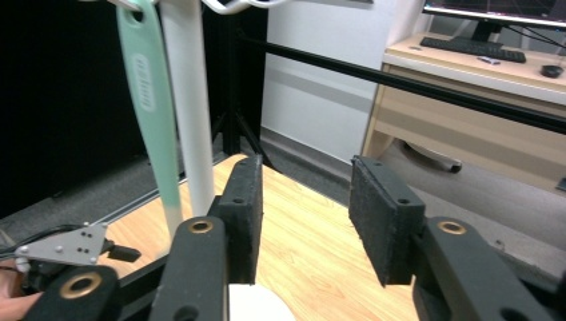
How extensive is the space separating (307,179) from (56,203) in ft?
4.268

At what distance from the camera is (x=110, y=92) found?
1324mm

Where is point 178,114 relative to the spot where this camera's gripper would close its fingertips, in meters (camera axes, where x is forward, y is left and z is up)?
(0.061, 0.071, 0.036)

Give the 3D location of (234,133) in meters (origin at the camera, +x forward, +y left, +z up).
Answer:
(1.712, 0.280, 0.166)

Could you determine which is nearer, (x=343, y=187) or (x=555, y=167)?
(x=555, y=167)

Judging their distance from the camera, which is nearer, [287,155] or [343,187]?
[343,187]

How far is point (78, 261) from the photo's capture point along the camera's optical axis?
0.317 meters

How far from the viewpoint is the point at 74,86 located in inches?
46.82

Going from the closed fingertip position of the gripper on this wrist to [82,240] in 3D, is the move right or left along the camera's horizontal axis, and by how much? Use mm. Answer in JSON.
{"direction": "left", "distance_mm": 237}

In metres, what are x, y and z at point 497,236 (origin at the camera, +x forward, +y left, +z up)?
(1.386, -1.040, -0.360)

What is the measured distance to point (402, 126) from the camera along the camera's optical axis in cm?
143.8

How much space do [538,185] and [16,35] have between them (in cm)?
204.1

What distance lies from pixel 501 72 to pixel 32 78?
1773 mm

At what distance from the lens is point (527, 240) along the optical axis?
1375 millimetres

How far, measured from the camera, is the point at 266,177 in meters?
0.693

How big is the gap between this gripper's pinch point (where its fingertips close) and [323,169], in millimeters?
1733

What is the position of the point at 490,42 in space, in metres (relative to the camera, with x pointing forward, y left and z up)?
(1.476, -1.073, 0.612)

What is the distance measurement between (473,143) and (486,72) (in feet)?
1.008

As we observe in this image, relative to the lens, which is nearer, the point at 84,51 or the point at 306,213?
the point at 306,213

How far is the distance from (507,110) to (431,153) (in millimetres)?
965

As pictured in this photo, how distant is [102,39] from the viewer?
3.928 ft

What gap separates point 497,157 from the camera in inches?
48.61

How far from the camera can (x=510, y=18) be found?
1299 mm

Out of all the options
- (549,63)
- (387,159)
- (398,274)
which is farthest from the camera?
(387,159)

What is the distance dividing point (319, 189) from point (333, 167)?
0.619 ft

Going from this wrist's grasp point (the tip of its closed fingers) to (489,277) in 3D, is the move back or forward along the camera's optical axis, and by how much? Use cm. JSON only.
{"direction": "back", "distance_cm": 5.8}

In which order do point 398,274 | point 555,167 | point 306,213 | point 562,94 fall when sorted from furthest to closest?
point 555,167, point 562,94, point 306,213, point 398,274
